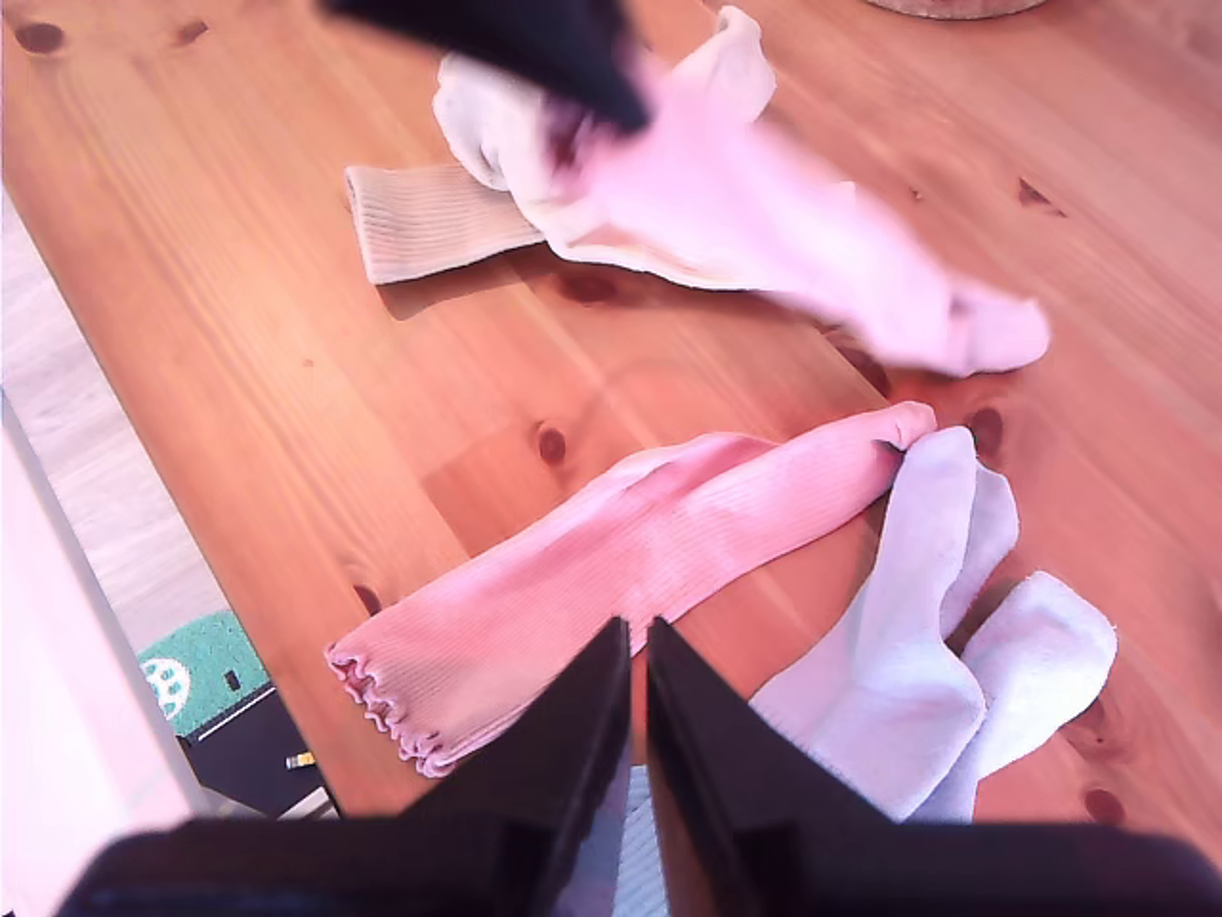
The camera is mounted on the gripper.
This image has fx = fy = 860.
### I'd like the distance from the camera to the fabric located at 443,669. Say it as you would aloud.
thirty-two centimetres

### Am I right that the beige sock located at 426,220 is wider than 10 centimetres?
no

